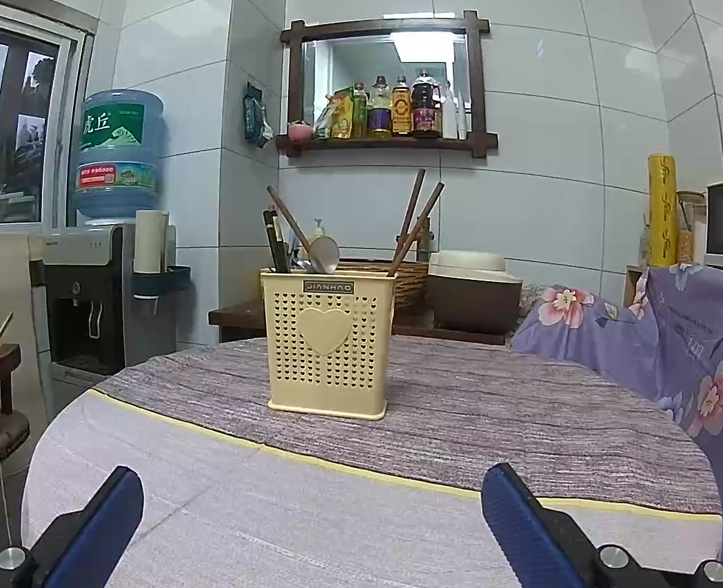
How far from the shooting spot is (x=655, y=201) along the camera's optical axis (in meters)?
1.058

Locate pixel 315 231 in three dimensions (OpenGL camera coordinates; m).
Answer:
(-0.164, 0.226, -1.520)

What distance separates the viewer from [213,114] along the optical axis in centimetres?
113.8

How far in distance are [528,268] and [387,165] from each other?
0.594 m

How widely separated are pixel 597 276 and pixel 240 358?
4.026 ft

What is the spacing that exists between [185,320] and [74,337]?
0.354 m

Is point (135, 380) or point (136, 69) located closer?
point (135, 380)

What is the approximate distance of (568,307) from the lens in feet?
2.992

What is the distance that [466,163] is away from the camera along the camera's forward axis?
1382 millimetres

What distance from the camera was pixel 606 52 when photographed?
1199 millimetres

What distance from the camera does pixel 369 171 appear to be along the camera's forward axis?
1.458m

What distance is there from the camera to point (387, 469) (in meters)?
0.338

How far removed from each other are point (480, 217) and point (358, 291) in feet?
3.543

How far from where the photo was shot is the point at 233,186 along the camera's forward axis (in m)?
1.230

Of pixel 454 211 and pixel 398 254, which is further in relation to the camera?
pixel 454 211

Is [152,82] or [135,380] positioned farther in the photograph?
[152,82]

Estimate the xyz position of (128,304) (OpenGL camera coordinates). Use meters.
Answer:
(-0.613, -0.014, -1.002)
